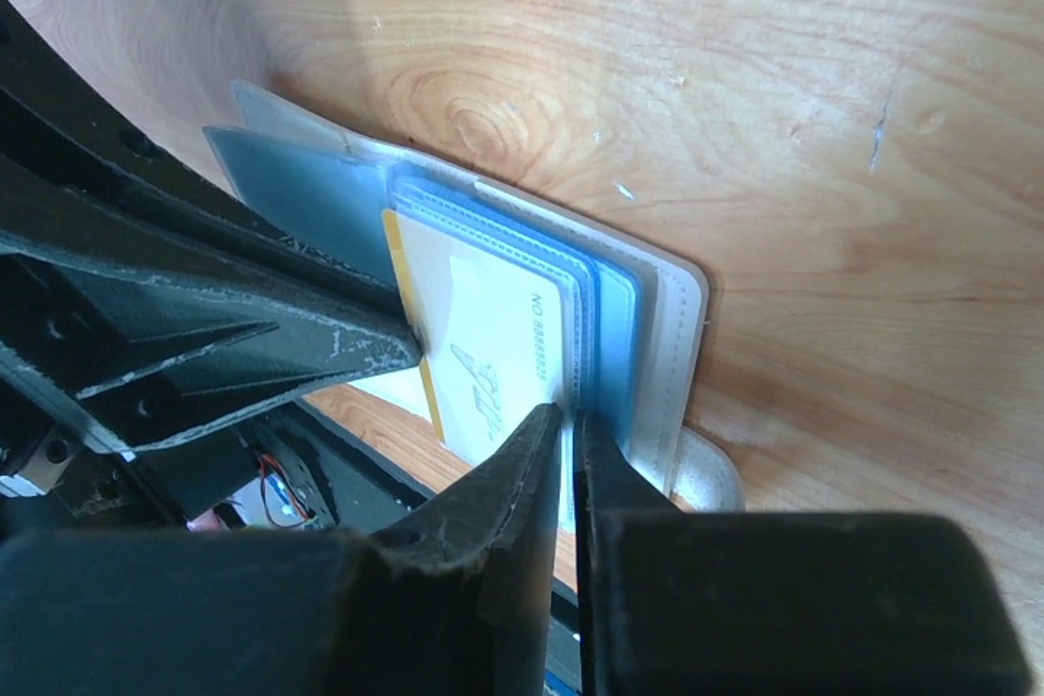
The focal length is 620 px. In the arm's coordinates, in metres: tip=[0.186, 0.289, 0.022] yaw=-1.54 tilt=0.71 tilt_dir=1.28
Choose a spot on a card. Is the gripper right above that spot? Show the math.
Card: at (482, 341)
Going straight down, the gripper lands at: (594, 396)
Offset right in the picture ≈ -0.025 m
Offset up in the picture ≈ 0.013 m
Picture right, in the arm's axes = (cos(yaw), sin(yaw)) = (cos(-1.54), sin(-1.54)) = (0.031, -1.000)
Picture up, in the arm's axes = (-sin(yaw), cos(yaw)) = (1.000, 0.031)
Move = offset right × picture right + offset up × picture up = -0.025 × (0.031, -1.000) + 0.013 × (1.000, 0.031) = (0.012, 0.025) m
New position = tip + move = (0.186, 0.289) + (0.012, 0.025) = (0.198, 0.314) m
Distance to move = √(0.012² + 0.025²) = 0.028 m
Lined up (within 0.02 m)? 0.028 ≥ 0.02, so no
